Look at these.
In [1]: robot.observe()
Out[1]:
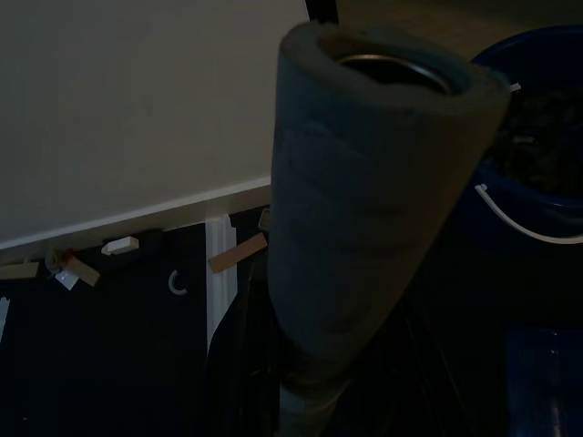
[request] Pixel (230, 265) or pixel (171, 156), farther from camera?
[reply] pixel (230, 265)
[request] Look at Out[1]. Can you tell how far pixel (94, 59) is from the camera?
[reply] 391 mm
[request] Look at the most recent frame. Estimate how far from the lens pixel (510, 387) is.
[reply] 488 mm
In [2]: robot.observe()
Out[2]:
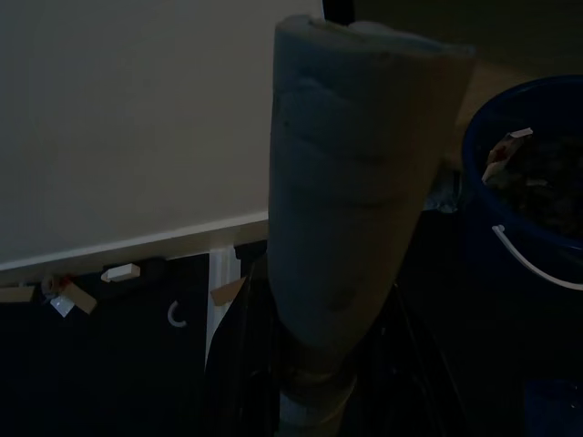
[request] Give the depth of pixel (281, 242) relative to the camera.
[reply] 62 mm
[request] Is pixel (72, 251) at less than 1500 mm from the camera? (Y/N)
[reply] Y
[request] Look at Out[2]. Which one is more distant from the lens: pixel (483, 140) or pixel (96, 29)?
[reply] pixel (483, 140)
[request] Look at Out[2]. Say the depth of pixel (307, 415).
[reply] 90 mm
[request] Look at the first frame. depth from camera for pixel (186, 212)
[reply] 656 mm
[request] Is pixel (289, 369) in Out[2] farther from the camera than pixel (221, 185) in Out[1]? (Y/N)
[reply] N
